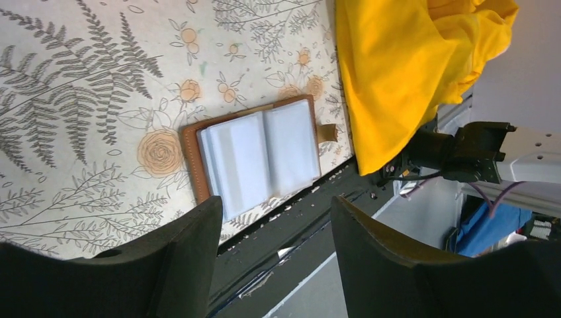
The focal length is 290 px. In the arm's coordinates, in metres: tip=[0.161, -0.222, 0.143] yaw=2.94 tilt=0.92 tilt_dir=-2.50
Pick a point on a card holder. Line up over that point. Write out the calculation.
Card holder: pixel (255, 156)
Where the gripper would land: (178, 155)
Error right in the image ≈ 0.072 m
Error up in the image ≈ -0.009 m
Image right, in the arm's axes = (cos(yaw), sin(yaw)) = (cos(2.94), sin(2.94)) = (-0.980, 0.200)
Image up, in the arm's axes = (-sin(yaw), cos(yaw)) = (-0.200, -0.980)
Move = error right × image right + error up × image up = 0.072 × (-0.980, 0.200) + (-0.009) × (-0.200, -0.980) = (-0.069, 0.023) m
Target = tip + move = (0.161, -0.222) + (-0.069, 0.023) = (0.092, -0.199) m
Distance to move = √((-0.069)² + 0.023²) = 0.073 m
Lined up before the move (within 0.02 m)? 0.073 ≥ 0.02, so no
